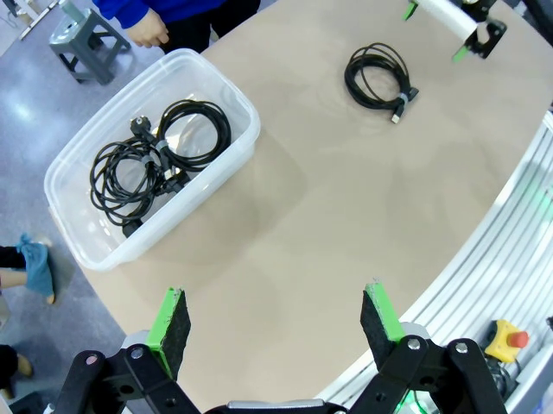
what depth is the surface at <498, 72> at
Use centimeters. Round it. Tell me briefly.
Relative to the camera, the surface at <498, 72> sits at a depth of 51 cm.
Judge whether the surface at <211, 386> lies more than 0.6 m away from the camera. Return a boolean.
false
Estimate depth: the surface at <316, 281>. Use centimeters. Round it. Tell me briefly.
The surface at <316, 281> appears at a camera distance of 47 cm.
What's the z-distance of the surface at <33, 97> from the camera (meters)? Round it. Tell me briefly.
In camera coordinates, the surface at <33, 97> has a depth of 1.69 m.
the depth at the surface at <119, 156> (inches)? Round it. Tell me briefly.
Relative to the camera, the surface at <119, 156> sits at a depth of 19 in.
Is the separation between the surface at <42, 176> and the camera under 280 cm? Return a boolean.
true
